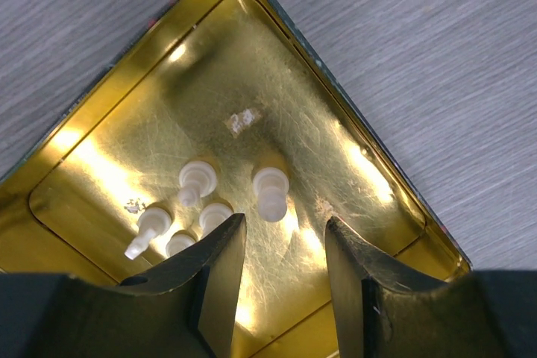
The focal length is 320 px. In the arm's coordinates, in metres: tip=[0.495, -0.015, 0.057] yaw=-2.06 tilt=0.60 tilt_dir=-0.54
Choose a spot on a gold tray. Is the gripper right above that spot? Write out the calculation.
Gold tray: at (224, 61)
Where the gripper would land: (283, 221)
Error right in the picture ≈ -0.028 m
Error up in the picture ≈ 0.072 m
Picture right, in the arm's axes = (cos(yaw), sin(yaw)) = (cos(-2.06), sin(-2.06)) = (-0.470, -0.883)
Picture up, in the arm's axes = (-sin(yaw), cos(yaw)) = (0.883, -0.470)
Move = error right * picture right + error up * picture up = -0.028 * (-0.470, -0.883) + 0.072 * (0.883, -0.470) = (0.077, -0.009) m
New position = tip + move = (0.495, -0.015) + (0.077, -0.009) = (0.572, -0.024) m
Distance to move = sqrt(0.077^2 + (-0.009)^2) = 0.078 m
Lined up (within 0.02 m)? 0.078 >= 0.02, so no
